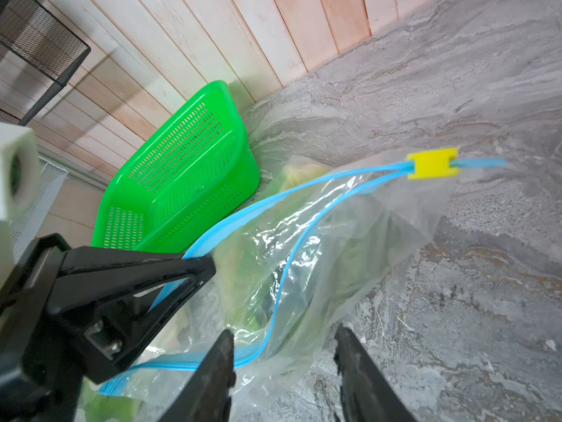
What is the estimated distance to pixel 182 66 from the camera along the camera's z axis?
511 mm

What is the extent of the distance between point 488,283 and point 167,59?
630 millimetres

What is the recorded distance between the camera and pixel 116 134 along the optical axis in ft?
2.176

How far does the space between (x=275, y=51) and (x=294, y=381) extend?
530 mm

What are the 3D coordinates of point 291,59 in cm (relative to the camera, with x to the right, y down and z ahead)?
(2.3, -29.7, 49.1)

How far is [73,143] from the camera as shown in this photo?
68.4 cm

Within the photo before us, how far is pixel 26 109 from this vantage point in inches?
22.49

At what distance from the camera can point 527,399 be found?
0.177m

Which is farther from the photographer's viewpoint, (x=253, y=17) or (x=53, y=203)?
(x=53, y=203)

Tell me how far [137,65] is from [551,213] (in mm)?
694

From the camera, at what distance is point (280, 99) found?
1.667 ft

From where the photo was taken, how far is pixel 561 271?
191 millimetres

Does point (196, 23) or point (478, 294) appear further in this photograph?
point (196, 23)

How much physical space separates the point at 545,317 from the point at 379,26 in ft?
1.561

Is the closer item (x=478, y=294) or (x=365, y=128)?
(x=478, y=294)

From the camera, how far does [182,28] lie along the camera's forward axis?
0.454m

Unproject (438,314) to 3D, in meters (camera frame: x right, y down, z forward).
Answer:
(0.153, 0.093, 0.224)

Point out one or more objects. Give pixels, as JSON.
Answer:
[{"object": "zip-top bag", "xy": [346, 227]}]
